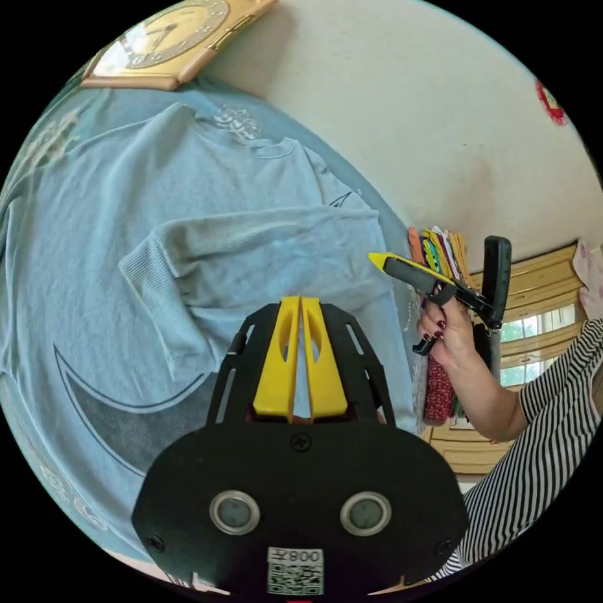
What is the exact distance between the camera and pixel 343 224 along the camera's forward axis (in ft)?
1.511

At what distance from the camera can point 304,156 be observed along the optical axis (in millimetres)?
398

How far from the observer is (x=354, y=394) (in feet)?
0.215

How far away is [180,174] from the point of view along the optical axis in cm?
21.6

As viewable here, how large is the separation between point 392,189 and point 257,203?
0.813 m

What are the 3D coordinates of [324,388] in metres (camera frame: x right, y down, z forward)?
(0.009, 0.035, 0.069)

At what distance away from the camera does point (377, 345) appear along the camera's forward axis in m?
0.495

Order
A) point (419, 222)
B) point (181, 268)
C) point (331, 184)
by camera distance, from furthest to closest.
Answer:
point (419, 222) > point (331, 184) > point (181, 268)

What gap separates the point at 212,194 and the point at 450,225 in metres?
1.376

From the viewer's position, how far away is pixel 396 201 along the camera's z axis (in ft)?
2.757

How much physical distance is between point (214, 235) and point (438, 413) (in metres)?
1.142

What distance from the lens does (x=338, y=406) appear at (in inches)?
2.45

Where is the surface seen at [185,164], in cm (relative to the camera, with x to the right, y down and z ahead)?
(-19.8, -23.5, 22.0)

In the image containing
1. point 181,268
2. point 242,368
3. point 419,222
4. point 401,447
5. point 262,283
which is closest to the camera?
point 401,447

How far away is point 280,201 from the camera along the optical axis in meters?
0.342

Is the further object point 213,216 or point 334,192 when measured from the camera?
point 334,192

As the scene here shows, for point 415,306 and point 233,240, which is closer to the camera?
point 233,240

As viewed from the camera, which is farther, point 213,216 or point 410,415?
point 410,415

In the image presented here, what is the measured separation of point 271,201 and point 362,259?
0.293 m

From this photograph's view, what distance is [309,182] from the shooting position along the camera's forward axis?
0.402 meters

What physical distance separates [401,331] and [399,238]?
480 millimetres

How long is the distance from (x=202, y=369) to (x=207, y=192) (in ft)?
0.891

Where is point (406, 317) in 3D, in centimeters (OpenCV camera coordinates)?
(43.8, 6.4, 68.3)
